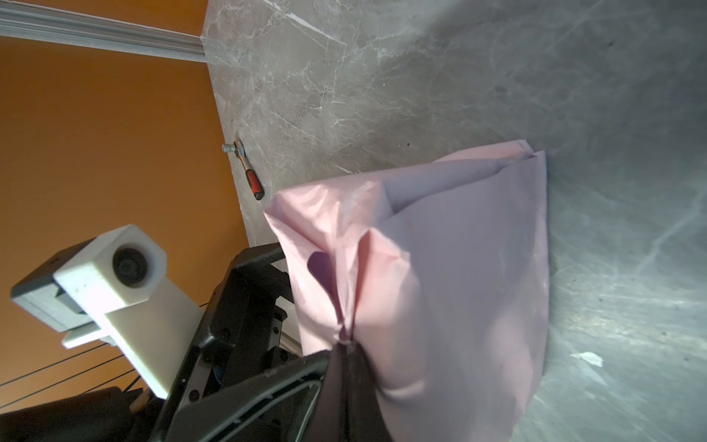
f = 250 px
Camera distance of pixel <240, 133>? Reply in plain English. Answer: Looking through the camera, pixel <240, 133> is about 0.535 m away.
Guess how far pixel <454, 140> is from the lens. Reply in plain English. Answer: Pixel <454, 140> has a depth from the camera of 0.180 m.
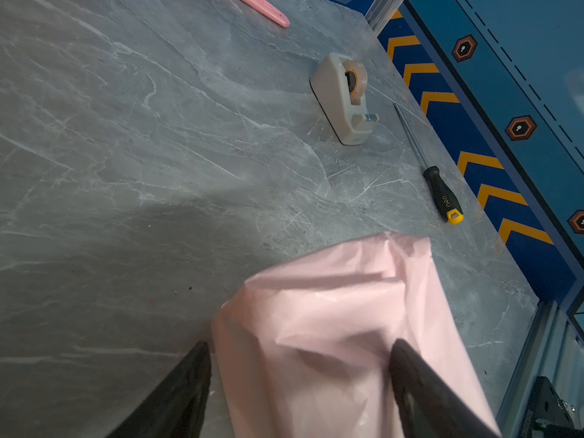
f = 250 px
Camera distance of pixel <338, 257>? Reply in plain English. Answer: Looking through the camera, pixel <338, 257> is about 0.101 m away.
Guess how far pixel <203, 93> is from the lens. Reply in plain English. Answer: Pixel <203, 93> has a depth from the camera of 0.270 m.
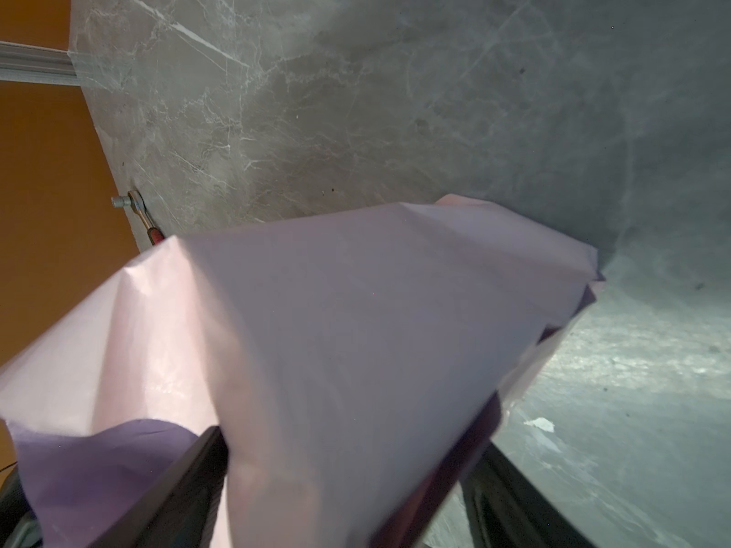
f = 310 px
Camera distance of pixel <163, 133>? Reply in plain English. Answer: Looking through the camera, pixel <163, 133> is about 0.353 m away.
Guess how far pixel <424, 181> is from the lens. Reply in plain English. Answer: Pixel <424, 181> has a depth from the camera of 0.167 m.
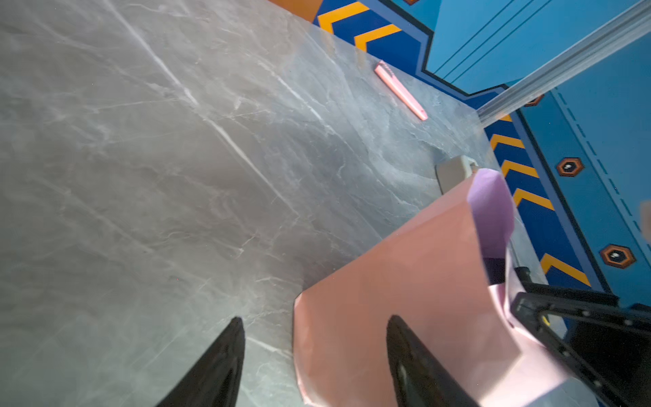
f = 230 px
Camera distance of pixel <200, 232>? Reply in plain English. Answer: Looking through the camera, pixel <200, 232> is about 0.195 m away.
Guess how far pixel <577, 370> is from the lens. Reply in plain English. Answer: Pixel <577, 370> has a depth from the camera of 0.134 m.
